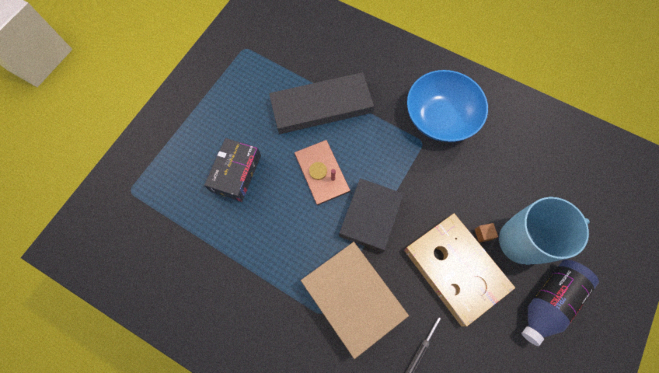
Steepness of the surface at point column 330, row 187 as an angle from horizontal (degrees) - 0 deg
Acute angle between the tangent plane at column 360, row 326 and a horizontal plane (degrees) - 0 deg
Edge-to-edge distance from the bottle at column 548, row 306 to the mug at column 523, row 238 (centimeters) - 2 centimeters
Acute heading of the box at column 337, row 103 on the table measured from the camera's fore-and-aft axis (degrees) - 76 deg
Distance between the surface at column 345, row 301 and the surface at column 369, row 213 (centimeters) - 16 centimeters
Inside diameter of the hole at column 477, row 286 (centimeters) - 3 centimeters
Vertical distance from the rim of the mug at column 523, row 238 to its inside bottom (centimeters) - 11 centimeters
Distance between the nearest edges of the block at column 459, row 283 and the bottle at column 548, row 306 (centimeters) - 3 centimeters
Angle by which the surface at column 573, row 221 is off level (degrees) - 89 deg
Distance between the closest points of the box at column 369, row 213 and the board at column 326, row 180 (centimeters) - 1 centimeter
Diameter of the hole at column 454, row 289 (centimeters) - 2 centimeters
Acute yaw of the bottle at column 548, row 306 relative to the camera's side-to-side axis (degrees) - 47 deg
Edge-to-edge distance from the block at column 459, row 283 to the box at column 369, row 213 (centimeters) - 3 centimeters
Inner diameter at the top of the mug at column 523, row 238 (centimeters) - 9 centimeters
